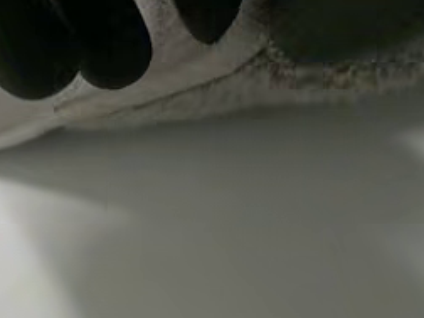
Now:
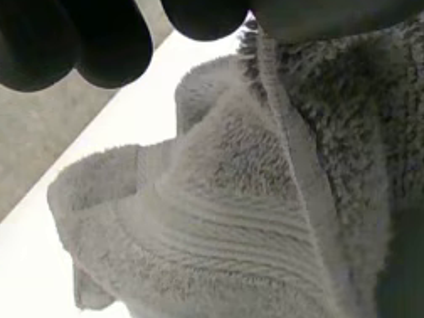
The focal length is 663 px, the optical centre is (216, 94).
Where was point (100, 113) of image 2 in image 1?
out of view
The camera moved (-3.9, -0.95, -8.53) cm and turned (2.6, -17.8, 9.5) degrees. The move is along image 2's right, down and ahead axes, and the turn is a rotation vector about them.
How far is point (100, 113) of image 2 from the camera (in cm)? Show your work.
Same point in image 1: out of view, so can't triangulate
Depth by eye ~ 77.1 cm
